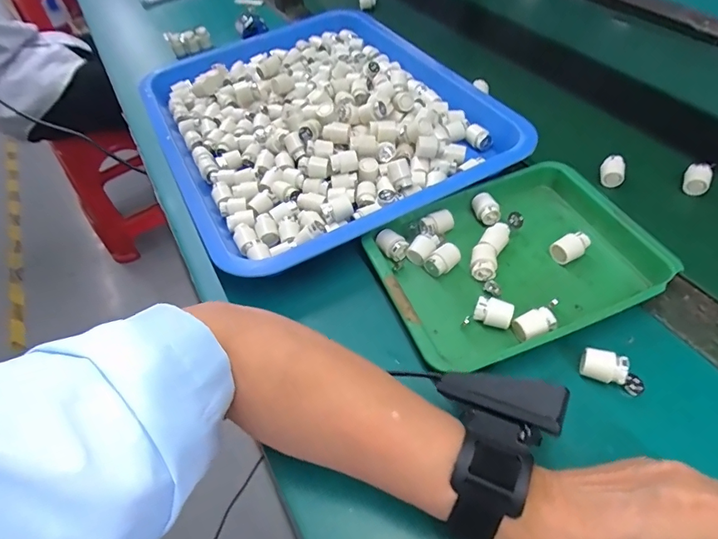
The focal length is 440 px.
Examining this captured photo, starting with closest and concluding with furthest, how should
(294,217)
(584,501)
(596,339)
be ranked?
(584,501)
(596,339)
(294,217)

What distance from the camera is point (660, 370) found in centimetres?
31.8

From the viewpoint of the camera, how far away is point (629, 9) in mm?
713

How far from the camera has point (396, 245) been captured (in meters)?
0.388

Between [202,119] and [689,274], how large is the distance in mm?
547

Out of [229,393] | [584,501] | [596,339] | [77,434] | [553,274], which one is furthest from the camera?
[553,274]

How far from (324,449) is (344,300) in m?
0.152

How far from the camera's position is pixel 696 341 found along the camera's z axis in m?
0.327

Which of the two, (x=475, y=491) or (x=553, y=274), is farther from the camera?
(x=553, y=274)

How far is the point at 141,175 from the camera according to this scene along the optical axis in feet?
5.497

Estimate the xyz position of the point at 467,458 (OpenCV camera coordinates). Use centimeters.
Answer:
(5.4, 9.4, 21.9)

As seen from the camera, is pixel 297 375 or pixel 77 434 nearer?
pixel 77 434

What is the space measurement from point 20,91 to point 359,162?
44.77 inches

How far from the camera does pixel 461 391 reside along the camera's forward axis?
26.2 centimetres

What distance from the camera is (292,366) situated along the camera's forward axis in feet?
0.807

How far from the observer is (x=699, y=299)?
0.350 meters

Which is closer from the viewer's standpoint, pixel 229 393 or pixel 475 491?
pixel 475 491

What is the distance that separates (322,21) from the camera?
0.658 meters

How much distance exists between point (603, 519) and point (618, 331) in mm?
175

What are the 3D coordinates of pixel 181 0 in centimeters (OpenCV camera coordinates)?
(-36.9, -56.1, 91.4)

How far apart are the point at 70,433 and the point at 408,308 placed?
0.752ft

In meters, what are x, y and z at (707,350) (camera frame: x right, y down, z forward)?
(0.256, 0.059, 0.322)

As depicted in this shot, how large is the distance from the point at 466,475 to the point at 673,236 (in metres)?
0.342
